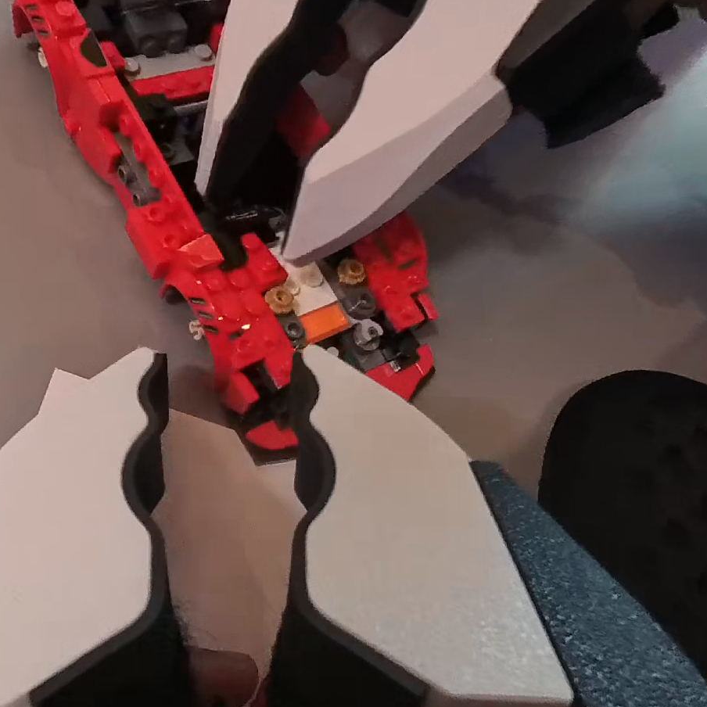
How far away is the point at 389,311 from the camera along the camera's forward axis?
17.4 cm

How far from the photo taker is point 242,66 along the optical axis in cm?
15.0

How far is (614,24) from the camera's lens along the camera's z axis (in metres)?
0.140

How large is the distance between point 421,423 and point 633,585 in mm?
104

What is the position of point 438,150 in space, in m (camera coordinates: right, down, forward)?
(0.015, -0.040, 0.137)

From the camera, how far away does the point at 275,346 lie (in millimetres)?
150

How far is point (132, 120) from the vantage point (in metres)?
0.151

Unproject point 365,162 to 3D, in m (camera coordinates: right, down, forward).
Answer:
(0.000, -0.039, 0.138)

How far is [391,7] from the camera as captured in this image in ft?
0.587

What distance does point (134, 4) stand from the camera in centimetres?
16.0

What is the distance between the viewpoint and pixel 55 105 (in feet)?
0.567

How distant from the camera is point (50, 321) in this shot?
0.147 metres

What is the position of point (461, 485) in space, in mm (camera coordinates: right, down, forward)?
(14, 19, 93)
